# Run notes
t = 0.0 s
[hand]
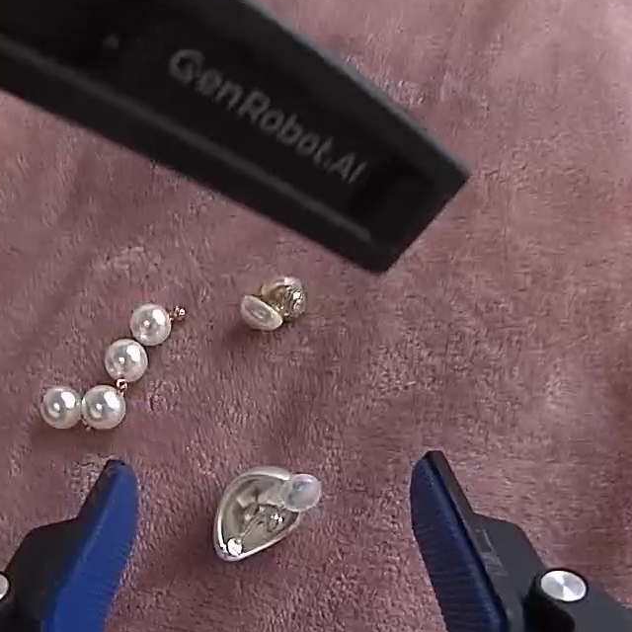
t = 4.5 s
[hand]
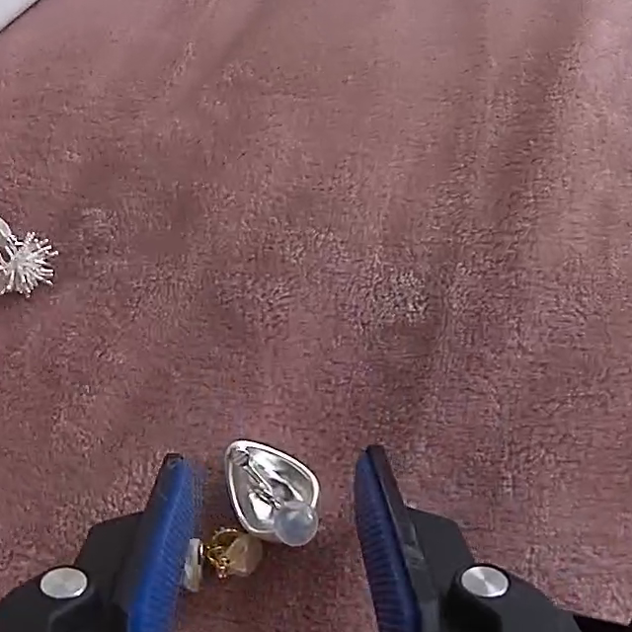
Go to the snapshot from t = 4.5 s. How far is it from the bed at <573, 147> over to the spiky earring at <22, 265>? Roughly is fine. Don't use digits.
One hundred sixty-five millimetres.
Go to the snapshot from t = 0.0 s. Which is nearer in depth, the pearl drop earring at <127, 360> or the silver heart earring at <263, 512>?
The silver heart earring.
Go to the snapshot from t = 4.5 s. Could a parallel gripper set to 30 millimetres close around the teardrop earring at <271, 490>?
Yes.
